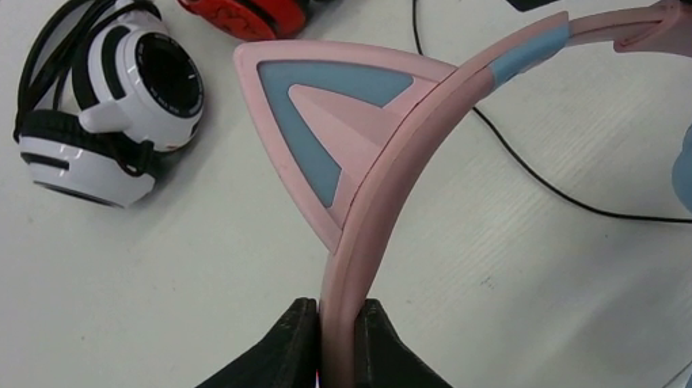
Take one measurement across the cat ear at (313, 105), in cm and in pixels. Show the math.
Real span ≈ 4.0 cm
Edges: (235, 54), (381, 151)
Span in the image = √((381 - 235)² + (151 - 54)²) = 175 px
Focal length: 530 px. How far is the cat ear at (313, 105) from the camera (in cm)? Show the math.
Distance = focal length × real span / span in the image = 530 × 4.0 / 175 = 12.1 cm
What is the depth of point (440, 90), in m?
0.12
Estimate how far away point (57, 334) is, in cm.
46.1
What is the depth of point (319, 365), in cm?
12.8
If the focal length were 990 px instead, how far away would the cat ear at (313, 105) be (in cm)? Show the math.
Distance = focal length × real span / span in the image = 990 × 4.0 / 175 = 22.6 cm
